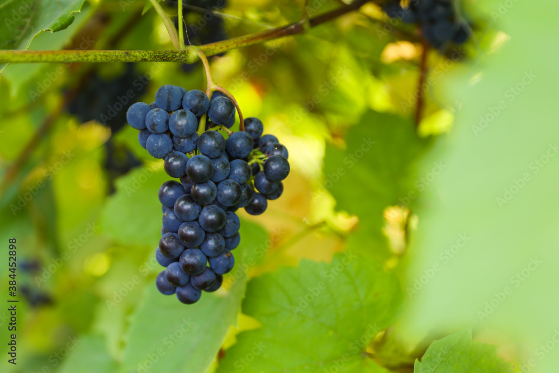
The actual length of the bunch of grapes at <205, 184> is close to 11cm.
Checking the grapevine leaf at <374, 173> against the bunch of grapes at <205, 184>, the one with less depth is the bunch of grapes.
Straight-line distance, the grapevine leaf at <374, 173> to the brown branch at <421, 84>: 8cm.
